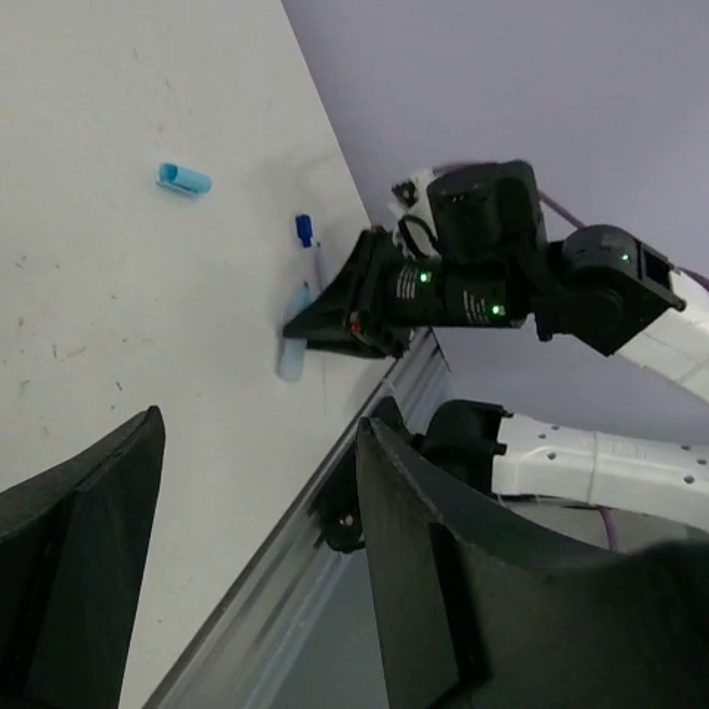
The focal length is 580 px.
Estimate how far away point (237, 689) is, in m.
0.434
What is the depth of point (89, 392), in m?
0.381
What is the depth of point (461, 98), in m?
0.670
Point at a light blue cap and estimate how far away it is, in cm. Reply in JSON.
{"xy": [177, 177], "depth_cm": 45.7}
